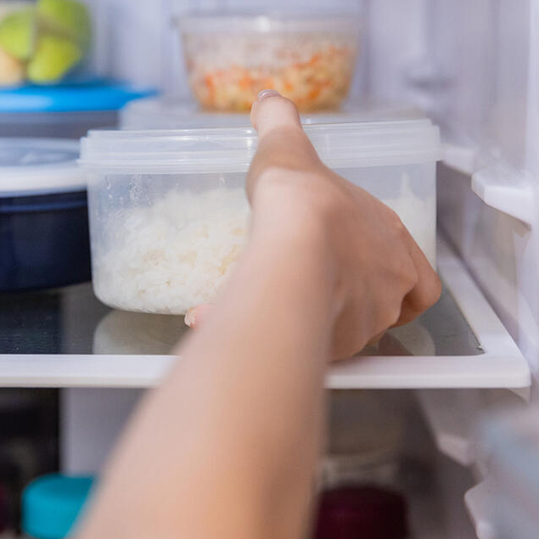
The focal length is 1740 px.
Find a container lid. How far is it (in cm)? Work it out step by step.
Location: (245, 145)
Opposite edges: (81, 154), (437, 143)
Size in the image = √((437 − 81)² + (154 − 143)²) = 356 px
Physical size ≈ 17.0 cm
Depth = focal length × physical size / size in the image = 1740 × 17.0 / 356 = 83.1 cm
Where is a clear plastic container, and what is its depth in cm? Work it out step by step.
Location: (208, 207)
Opposite edges: (89, 232), (439, 155)
Size in the image = √((439 − 89)² + (232 − 155)²) = 358 px
Physical size ≈ 17.1 cm
Depth = focal length × physical size / size in the image = 1740 × 17.1 / 358 = 83.1 cm
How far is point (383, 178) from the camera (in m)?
0.831
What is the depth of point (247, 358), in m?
0.587
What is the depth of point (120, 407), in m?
1.211
